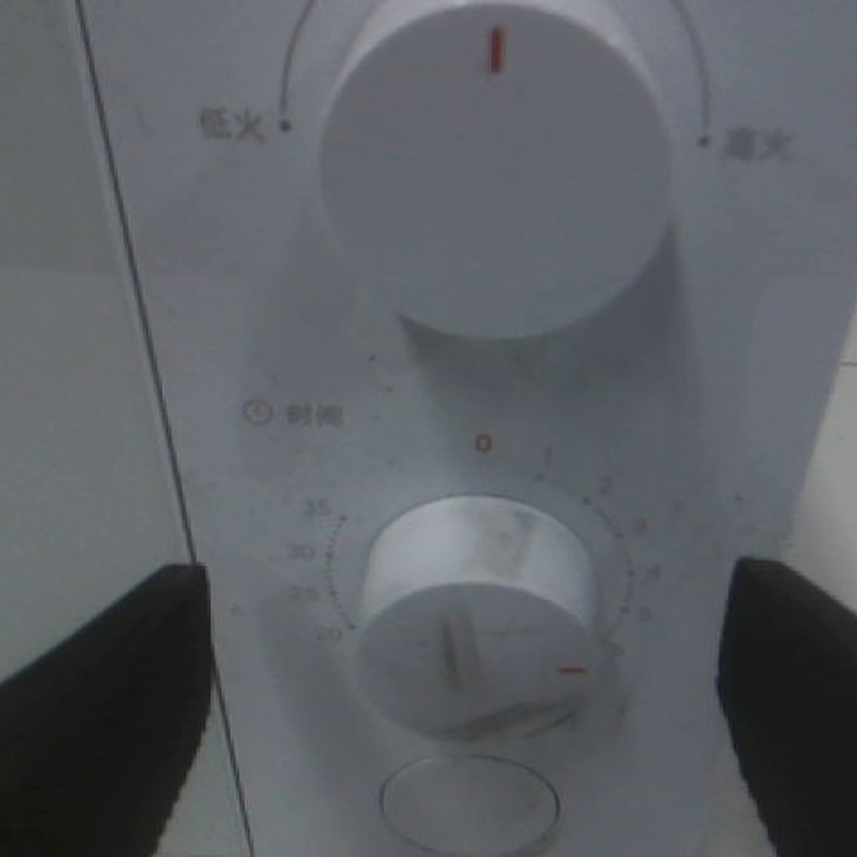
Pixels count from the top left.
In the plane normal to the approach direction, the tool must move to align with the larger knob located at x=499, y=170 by 0.1 inches right and 2.4 inches up.
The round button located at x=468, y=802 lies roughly 3.0 inches from the fingertips.
